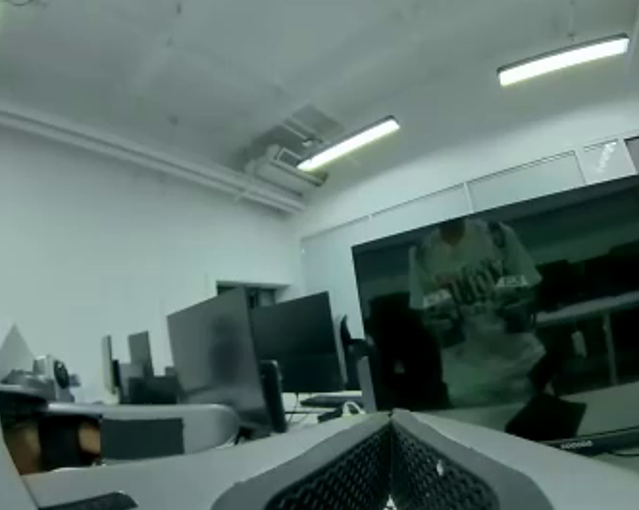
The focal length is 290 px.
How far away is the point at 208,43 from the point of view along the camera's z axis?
2292 millimetres

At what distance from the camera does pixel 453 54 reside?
2.541 m

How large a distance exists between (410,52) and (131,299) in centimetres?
362.4

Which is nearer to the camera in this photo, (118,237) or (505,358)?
(505,358)

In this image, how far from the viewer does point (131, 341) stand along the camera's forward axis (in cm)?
207.7

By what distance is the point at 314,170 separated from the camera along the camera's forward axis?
3.929 meters

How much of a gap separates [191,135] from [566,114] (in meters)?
4.171

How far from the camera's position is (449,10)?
205.0cm

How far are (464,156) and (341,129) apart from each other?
166.1cm

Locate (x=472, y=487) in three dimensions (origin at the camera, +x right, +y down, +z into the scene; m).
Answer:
(0.038, 0.063, 0.057)

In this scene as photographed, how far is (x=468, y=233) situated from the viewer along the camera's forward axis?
1.232ft

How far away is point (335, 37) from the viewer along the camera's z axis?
7.868ft

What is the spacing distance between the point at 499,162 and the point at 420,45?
1.460m

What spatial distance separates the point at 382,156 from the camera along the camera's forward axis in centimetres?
349.2

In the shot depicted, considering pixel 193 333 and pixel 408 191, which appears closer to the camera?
pixel 193 333

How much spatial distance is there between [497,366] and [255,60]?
10.273 ft

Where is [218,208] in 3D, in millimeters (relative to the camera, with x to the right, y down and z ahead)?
(-1249, -566, 3614)

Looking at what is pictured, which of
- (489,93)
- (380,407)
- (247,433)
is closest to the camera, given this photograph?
(380,407)

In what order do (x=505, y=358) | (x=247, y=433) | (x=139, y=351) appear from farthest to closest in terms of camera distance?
(x=139, y=351), (x=247, y=433), (x=505, y=358)

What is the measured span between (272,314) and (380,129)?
2.172 m

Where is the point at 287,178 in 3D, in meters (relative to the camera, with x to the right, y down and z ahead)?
(-0.424, -0.990, 3.778)

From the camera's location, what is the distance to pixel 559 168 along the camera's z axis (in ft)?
7.132

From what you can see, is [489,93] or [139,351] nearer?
[139,351]
